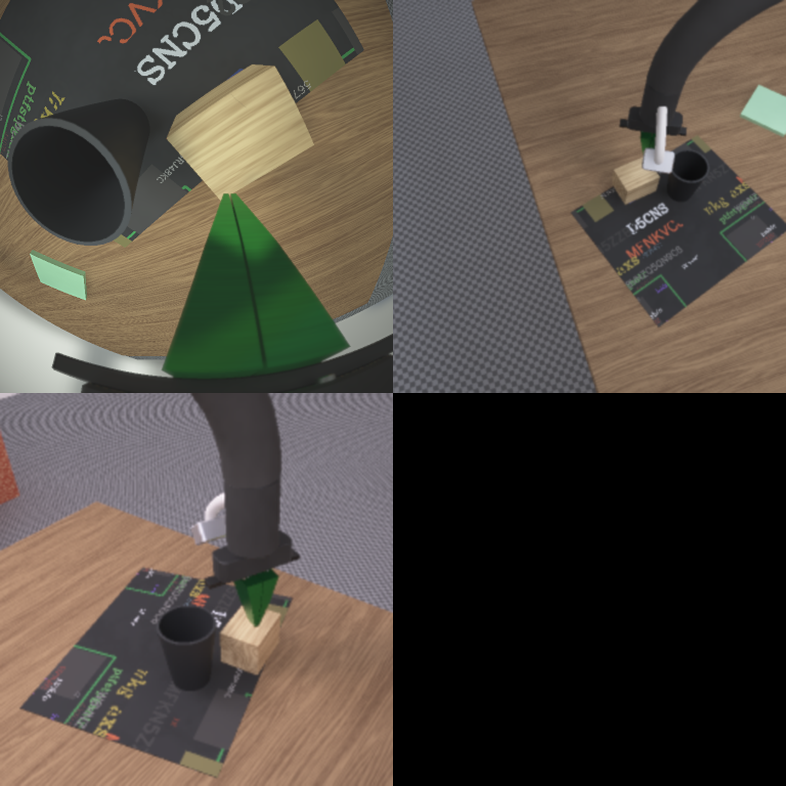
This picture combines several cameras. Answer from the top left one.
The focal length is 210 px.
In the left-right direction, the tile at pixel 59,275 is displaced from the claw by 0.243 meters left.
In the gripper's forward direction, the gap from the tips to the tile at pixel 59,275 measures 0.059 meters.
